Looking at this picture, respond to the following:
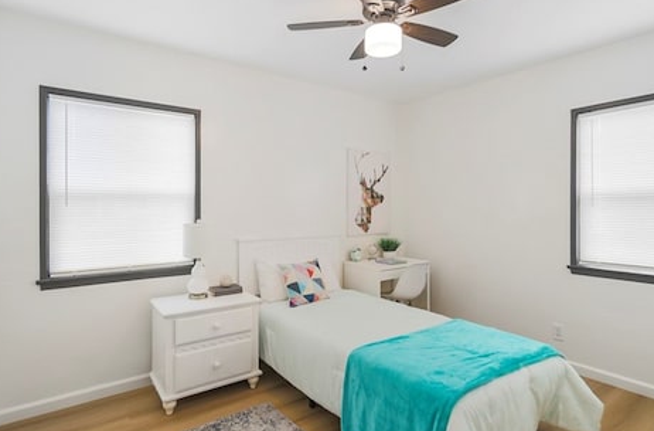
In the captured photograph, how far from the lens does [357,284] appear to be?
13.2ft

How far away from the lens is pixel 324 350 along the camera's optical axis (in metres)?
2.39

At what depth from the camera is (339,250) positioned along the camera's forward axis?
162 inches

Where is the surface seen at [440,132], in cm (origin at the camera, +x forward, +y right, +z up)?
(414, 127, 92)

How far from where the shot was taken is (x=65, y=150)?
267cm

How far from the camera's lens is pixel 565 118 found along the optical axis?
122 inches

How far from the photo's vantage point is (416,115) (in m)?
4.41

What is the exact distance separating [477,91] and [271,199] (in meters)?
2.34

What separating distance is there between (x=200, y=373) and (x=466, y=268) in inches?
106

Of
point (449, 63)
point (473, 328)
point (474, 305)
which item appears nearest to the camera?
point (473, 328)

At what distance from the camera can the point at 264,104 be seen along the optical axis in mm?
3523

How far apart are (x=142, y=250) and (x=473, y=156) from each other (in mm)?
3153

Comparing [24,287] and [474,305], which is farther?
[474,305]

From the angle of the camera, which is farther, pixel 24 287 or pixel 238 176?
pixel 238 176

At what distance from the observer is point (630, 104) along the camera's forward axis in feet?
8.93

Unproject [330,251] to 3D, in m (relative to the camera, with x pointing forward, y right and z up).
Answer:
(4.02, 0.04, -0.37)

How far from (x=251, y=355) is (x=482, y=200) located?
257cm

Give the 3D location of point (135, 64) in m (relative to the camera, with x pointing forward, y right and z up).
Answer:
(2.87, -1.44, 1.14)

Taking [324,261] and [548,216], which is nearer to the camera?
[548,216]

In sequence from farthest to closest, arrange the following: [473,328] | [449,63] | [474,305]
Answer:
[474,305]
[449,63]
[473,328]

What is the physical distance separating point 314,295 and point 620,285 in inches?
94.0

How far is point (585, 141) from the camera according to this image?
302 cm

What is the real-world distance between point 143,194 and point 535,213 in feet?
10.8
